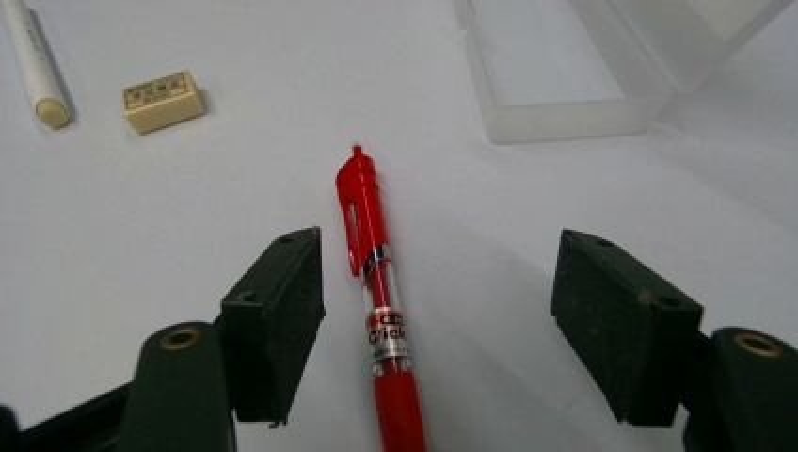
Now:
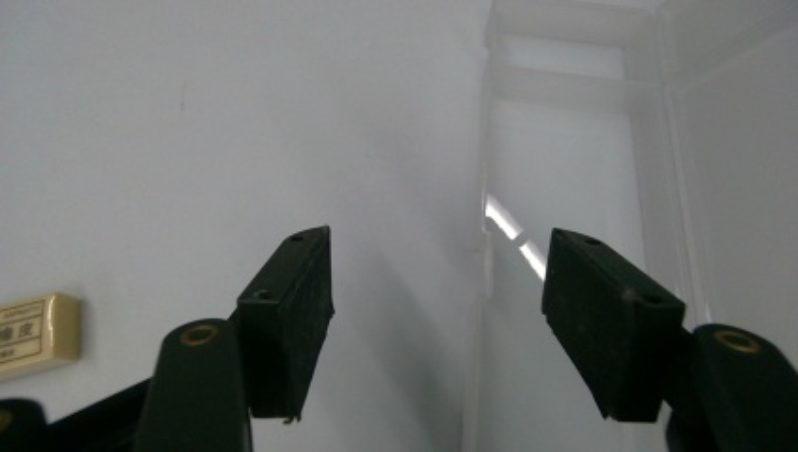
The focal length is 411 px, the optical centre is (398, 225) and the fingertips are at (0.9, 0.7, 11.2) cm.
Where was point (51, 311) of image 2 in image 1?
[188, 79]
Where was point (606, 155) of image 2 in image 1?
out of view
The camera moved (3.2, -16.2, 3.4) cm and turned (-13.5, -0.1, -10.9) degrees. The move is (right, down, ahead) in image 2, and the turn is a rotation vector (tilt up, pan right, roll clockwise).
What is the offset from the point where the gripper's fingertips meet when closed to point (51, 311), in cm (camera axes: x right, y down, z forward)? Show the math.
In image 1: (188, 79)
Lens distortion: small
Without the rotation = (188, 79) rotated by (13.5, 0.1, 10.9) degrees = (206, -87)
Shift in y = -87 - 311 = -398 px
Pixels from centre = -87 - 225 = -312 px
Depth = (focal length · move down - pixels from centre · move ahead) / shift = (411 · (-16.2) - (-312) · 3.4) / (-398) = (-6658.2 - (-1060.8)) / (-398) = -5597.4 / (-398) = 14.1 cm
Right of the camera = (x - centre x) · depth / focal length = (51 - 398) · 14.1 / 411 = -11.9 cm
Down from the camera = (y - centre y) · depth / focal length = (311 - 225) · 14.1 / 411 = 3.0 cm
Offset = (right, down, depth) - fingertips = (-11.9, 3.0, 14.1) - (0.9, 0.7, 11.2) = (-12.8, 2.3, 2.9) cm
Would the fingertips close on that exact spot? no
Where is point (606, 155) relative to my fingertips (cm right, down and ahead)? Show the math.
In image 1: out of view, so can't triangulate
Depth by eye ≈ 17.6 cm
Right of the camera = (x - centre x) · depth / focal length = (606 - 398) · 17.6 / 411 = 8.9 cm
Down from the camera = (y - centre y) · depth / focal length = (155 - 225) · 17.6 / 411 = -3.0 cm
Offset = (right, down, depth) - fingertips = (8.9, -3.0, 17.6) - (0.9, 0.7, 11.2) = (8.0, -3.7, 6.4) cm
Would the fingertips close on that exact spot? no
